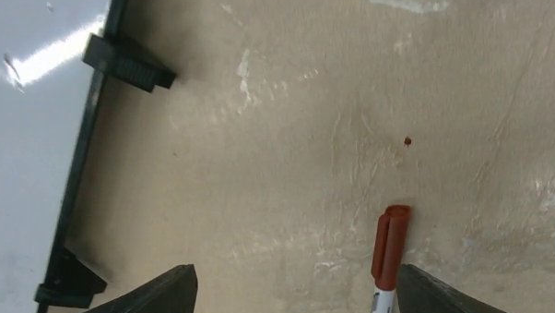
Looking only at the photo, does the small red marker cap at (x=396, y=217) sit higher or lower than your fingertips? Higher.
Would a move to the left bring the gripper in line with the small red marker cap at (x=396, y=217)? Nope.
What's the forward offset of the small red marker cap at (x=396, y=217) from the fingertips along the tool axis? Roughly 0.039 meters.
